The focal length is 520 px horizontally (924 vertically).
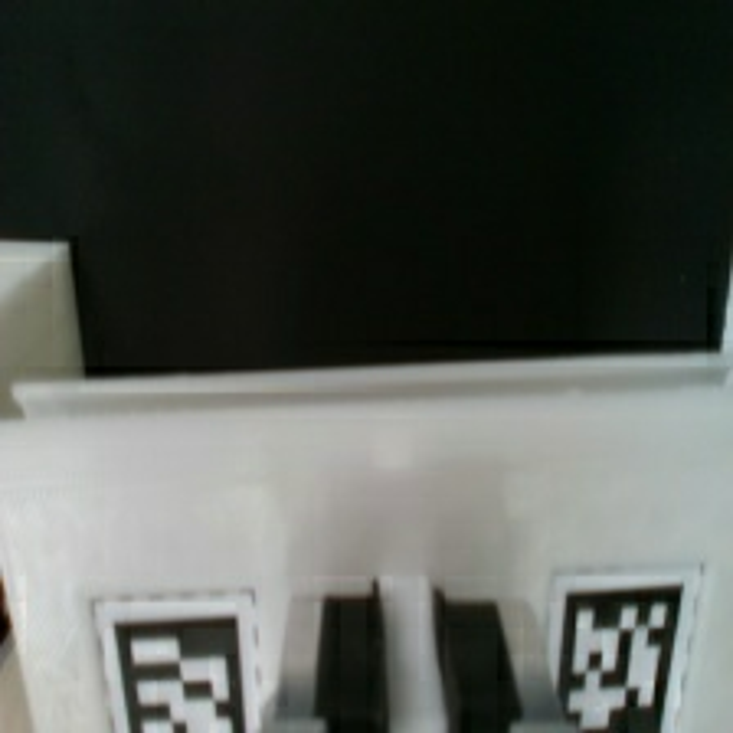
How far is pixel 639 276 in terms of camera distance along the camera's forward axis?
0.441 ft

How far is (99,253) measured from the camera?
0.137 meters

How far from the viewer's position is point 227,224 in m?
0.135

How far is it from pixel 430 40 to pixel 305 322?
51mm

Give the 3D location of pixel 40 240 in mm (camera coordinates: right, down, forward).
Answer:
(-87, -18, 136)

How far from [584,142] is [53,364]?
143mm

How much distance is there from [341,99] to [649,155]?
0.250 feet

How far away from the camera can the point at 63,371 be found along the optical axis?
14.0 centimetres

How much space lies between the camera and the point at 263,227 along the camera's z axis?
0.135 m

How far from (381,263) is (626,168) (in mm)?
62

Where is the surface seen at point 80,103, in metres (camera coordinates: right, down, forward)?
(-0.072, -0.036, 0.129)

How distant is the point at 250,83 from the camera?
0.127 m

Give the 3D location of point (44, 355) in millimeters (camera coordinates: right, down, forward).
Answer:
(-88, -1, 140)

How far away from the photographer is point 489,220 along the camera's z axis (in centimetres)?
13.2

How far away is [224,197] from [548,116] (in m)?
0.082

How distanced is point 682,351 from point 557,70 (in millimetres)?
54

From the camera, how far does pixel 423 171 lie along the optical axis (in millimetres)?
130

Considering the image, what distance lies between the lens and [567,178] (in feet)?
0.425
